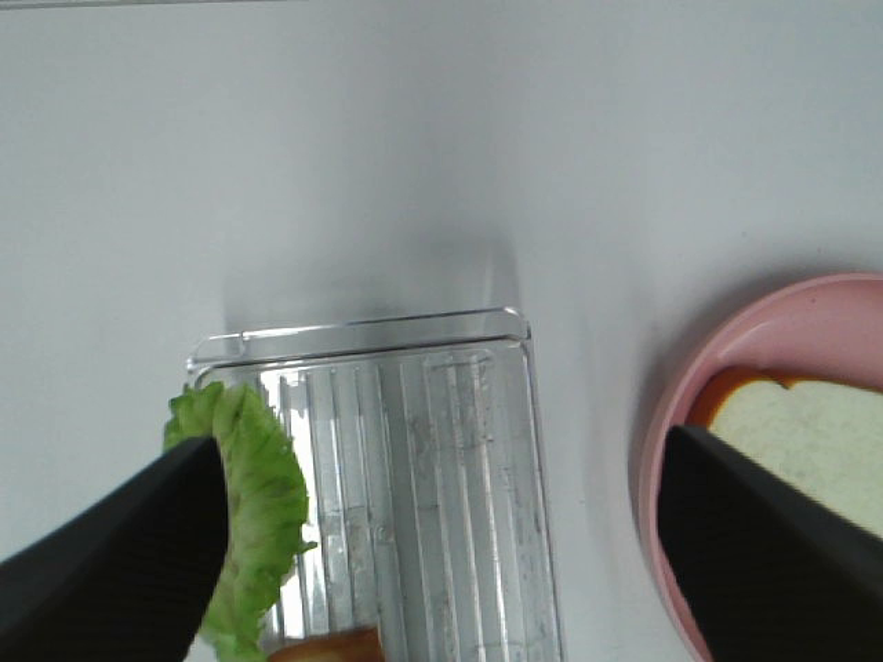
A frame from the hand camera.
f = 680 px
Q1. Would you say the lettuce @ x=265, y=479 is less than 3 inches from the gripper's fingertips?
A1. no

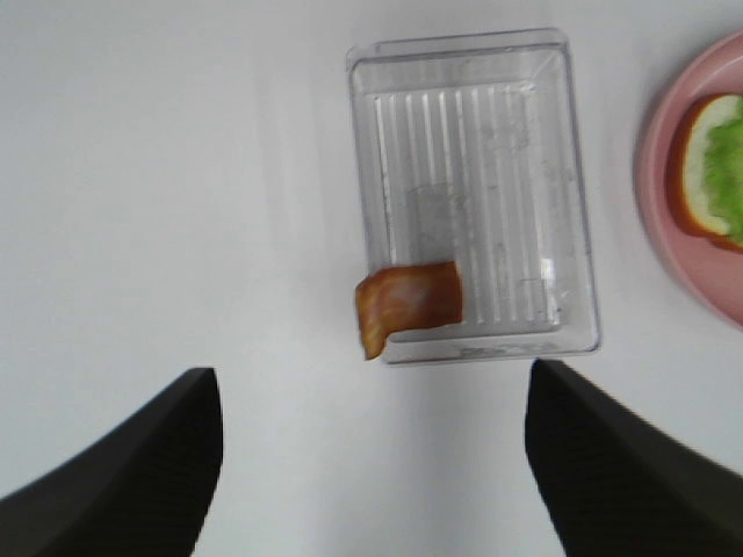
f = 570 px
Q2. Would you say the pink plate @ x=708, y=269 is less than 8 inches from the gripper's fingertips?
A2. no

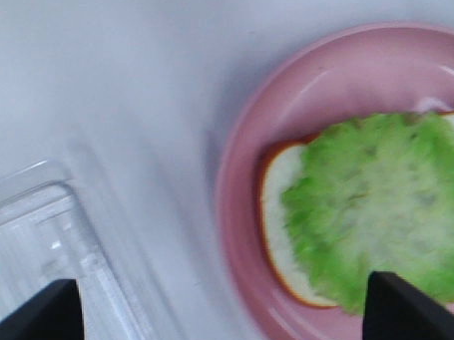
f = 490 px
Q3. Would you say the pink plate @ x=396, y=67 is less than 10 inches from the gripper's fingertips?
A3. yes

